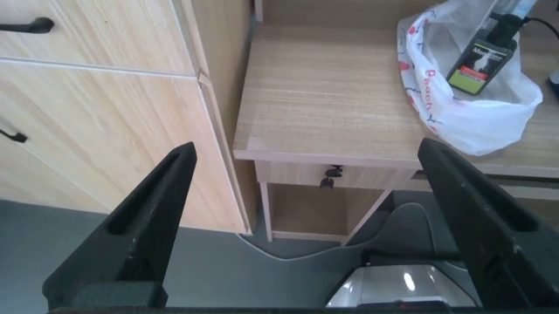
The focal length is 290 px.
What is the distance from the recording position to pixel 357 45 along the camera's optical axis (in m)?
0.585

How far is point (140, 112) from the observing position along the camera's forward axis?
458 millimetres

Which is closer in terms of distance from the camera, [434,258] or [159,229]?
[159,229]

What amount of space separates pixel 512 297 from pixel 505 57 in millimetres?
513

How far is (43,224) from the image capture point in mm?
1125

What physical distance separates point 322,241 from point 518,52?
81.0cm

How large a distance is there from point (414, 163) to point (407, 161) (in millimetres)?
13

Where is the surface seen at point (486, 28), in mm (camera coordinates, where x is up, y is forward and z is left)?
(211, 445, -320)

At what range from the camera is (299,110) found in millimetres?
497

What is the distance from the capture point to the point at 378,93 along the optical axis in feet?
1.705

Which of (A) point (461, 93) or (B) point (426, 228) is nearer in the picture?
(A) point (461, 93)

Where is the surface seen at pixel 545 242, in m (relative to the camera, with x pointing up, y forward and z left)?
(-0.020, 0.076, -0.070)

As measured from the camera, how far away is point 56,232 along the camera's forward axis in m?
1.109

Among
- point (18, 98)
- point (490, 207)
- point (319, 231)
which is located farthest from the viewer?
point (319, 231)

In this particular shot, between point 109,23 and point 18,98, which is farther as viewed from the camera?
point 18,98

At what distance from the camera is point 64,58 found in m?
0.377

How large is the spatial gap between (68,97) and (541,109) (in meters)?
0.801

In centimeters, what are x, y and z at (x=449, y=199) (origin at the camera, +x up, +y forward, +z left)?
(-1.3, 10.8, -6.4)

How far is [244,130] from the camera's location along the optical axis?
0.473 metres

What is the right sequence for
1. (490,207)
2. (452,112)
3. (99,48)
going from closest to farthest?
(490,207), (99,48), (452,112)

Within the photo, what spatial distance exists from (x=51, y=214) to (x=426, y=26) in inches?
55.57

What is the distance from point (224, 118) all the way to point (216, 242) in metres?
0.719

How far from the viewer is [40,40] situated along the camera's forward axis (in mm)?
356
